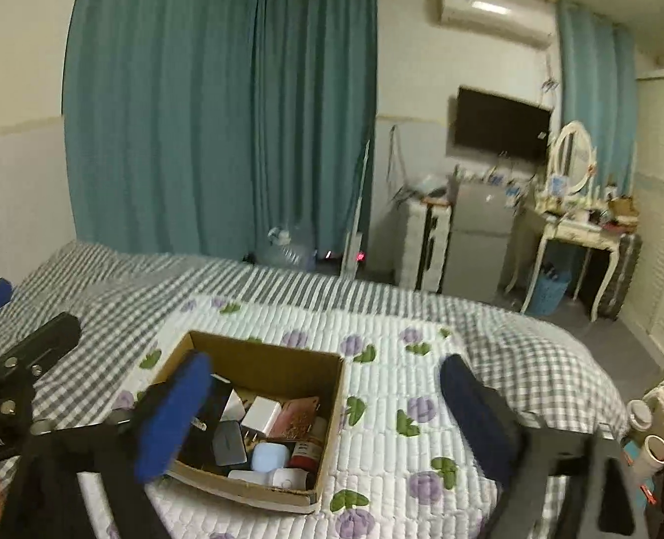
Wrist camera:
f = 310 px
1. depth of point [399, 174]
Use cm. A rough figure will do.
210 cm
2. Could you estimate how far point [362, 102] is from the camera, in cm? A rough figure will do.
200 cm
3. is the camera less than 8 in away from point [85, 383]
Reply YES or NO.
NO
